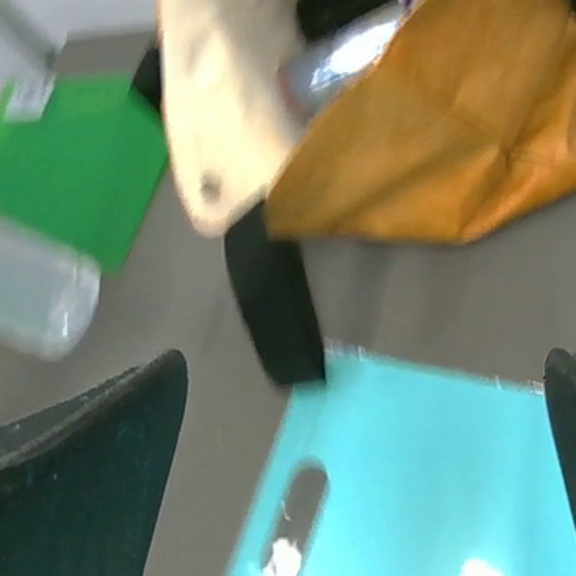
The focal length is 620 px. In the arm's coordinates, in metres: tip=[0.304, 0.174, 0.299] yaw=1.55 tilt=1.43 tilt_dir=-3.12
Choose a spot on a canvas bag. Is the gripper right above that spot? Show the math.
Canvas bag: pixel (490, 115)
Where the gripper would land: (522, 535)
Error right in the picture ≈ 0.025 m (as if seen from straight overhead; perspective puts the point's pixel left of the landing spot)
Error up in the picture ≈ 0.230 m
Picture right, in the arm's axes = (cos(yaw), sin(yaw)) = (cos(1.55), sin(1.55)) = (0.021, 1.000)
Picture up, in the arm's axes = (-sin(yaw), cos(yaw)) = (-1.000, 0.021)
Move = error right · picture right + error up · picture up = 0.025 · (0.021, 1.000) + 0.230 · (-1.000, 0.021) = (-0.229, 0.030) m
Goal = tip + move = (0.304, 0.174) + (-0.229, 0.030) = (0.075, 0.204) m
Length of the move = √((-0.229)² + 0.030²) = 0.231 m
Lined up (within 0.02 m)? 0.231 ≥ 0.02, so no
